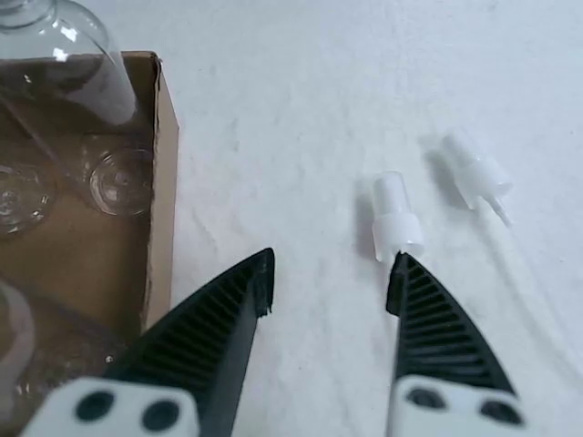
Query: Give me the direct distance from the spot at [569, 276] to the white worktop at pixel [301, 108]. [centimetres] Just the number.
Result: 16.5
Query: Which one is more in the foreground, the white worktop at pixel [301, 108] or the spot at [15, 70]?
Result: spot at [15, 70]
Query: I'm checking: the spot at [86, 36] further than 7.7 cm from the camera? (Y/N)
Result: Y
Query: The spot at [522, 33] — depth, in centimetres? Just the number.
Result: 28.3
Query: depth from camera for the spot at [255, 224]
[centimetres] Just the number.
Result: 20.4
